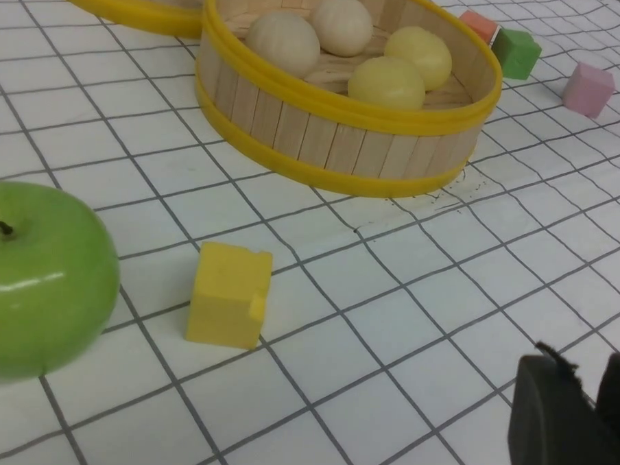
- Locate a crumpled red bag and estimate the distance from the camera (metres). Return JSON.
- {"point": null, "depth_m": null}
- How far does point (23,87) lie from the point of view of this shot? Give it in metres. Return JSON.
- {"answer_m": 0.404}
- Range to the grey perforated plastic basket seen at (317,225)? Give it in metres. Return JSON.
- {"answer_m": null}
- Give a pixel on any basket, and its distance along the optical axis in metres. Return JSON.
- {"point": [337, 139], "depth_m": 0.381}
